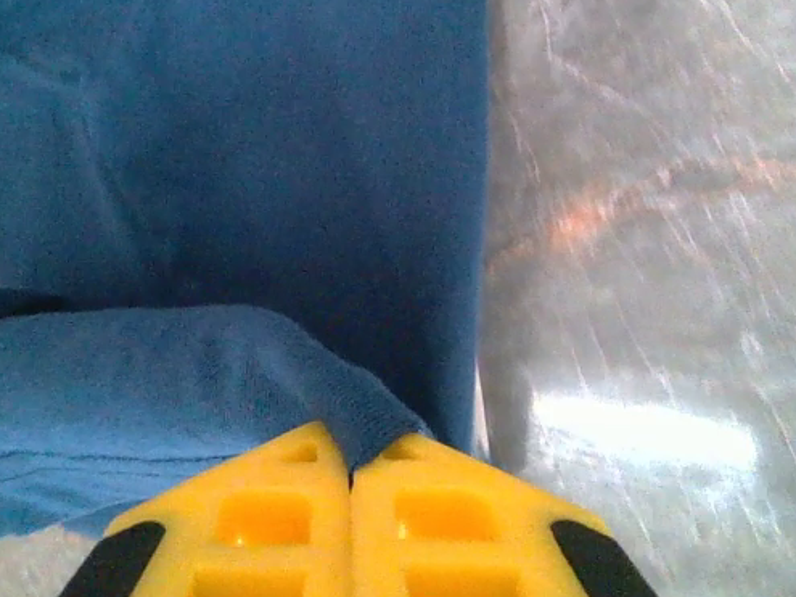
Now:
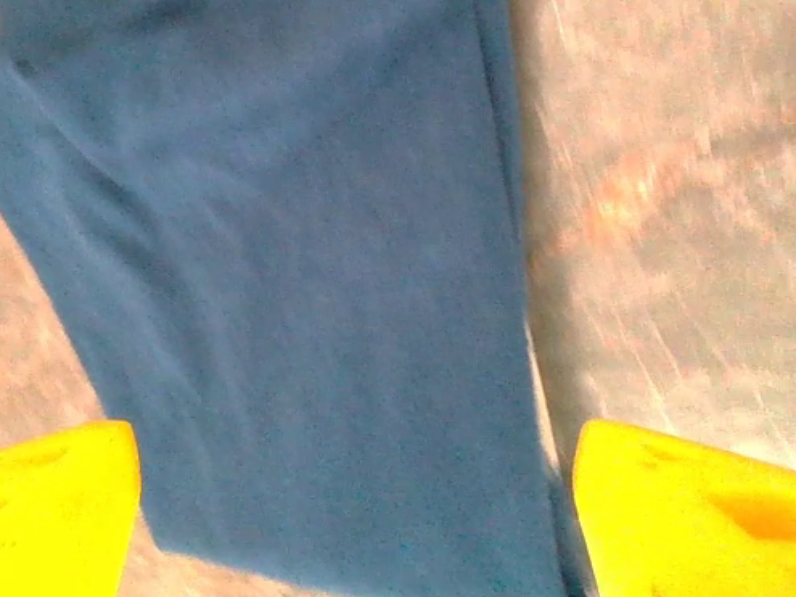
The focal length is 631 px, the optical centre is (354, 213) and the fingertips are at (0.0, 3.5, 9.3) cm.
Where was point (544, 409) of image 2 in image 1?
[480, 398]
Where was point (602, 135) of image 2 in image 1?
[573, 158]
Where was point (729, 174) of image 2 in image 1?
[681, 208]
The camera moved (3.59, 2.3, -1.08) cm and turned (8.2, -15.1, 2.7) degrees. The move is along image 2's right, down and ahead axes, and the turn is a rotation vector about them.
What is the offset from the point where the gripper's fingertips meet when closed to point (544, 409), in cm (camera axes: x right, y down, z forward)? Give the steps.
Same point in image 1: (480, 398)
Lens distortion: small
Without the rotation = (480, 398) rotated by (-8.2, 15.1, -2.7) degrees = (694, 515)
Shift in x = 694 - 544 = 150 px
Pixels from centre = 694 - 354 = 340 px
Depth = (focal length · move right - pixels from centre · move ahead) / shift = (631 · 3.59 - 340 · (-1.08)) / 150 = (2265.29 - (-367.2)) / 150 = 2632.49 / 150 = 17.5 cm
Right of the camera = (x - centre x) · depth / focal length = (544 - 354) · 17.5 / 631 = 5.3 cm
Down from the camera = (y - centre y) · depth / focal length = (409 - 213) · 17.5 / 631 = 5.4 cm
From the fingertips = (right, down, depth) - fingertips = (5.3, 5.4, 17.5) - (0.0, 3.5, 9.3) = (5.3, 1.9, 8.2) cm
Between the fingers? no
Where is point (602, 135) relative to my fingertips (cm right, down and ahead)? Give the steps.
Same point in image 1: (573, 158)
Lens distortion: small
Without the rotation = (573, 158) rotated by (-8.2, 15.1, -2.7) degrees = (781, 232)
Shift in x = 781 - 602 = 179 px
Pixels from centre = 781 - 354 = 427 px
Depth = (focal length · move right - pixels from centre · move ahead) / shift = (631 · 3.59 - 427 · (-1.08)) / 179 = (2265.29 - (-461.16)) / 179 = 2726.45 / 179 = 15.2 cm
Right of the camera = (x - centre x) · depth / focal length = (602 - 354) · 15.2 / 631 = 6.0 cm
Down from the camera = (y - centre y) · depth / focal length = (135 - 213) · 15.2 / 631 = -1.9 cm
From the fingertips = (right, down, depth) - fingertips = (6.0, -1.9, 15.2) - (0.0, 3.5, 9.3) = (6.0, -5.4, 5.9) cm
Between the fingers? no
